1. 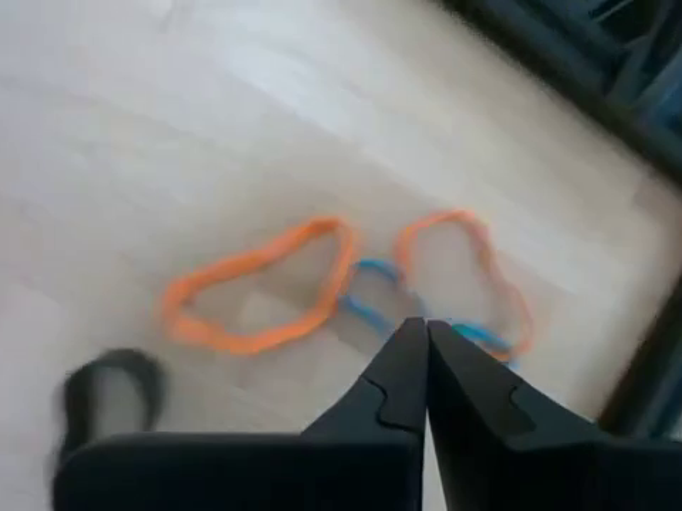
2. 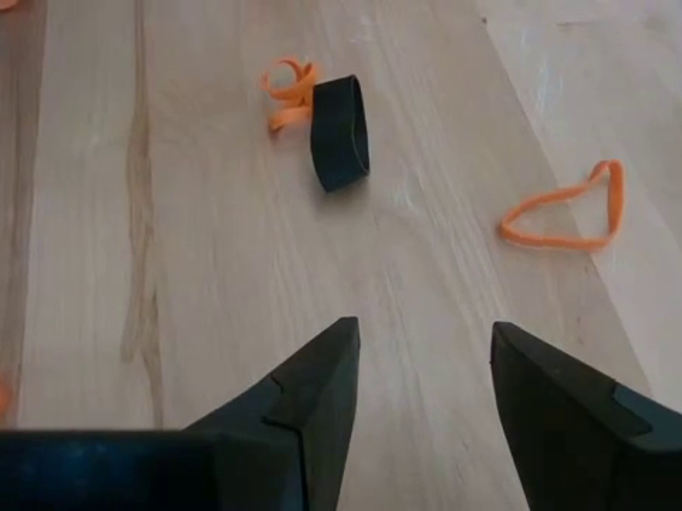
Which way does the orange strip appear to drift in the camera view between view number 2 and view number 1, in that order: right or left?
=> Left
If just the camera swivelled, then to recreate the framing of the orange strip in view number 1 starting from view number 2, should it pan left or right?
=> Right
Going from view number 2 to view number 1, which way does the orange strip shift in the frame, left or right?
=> Left
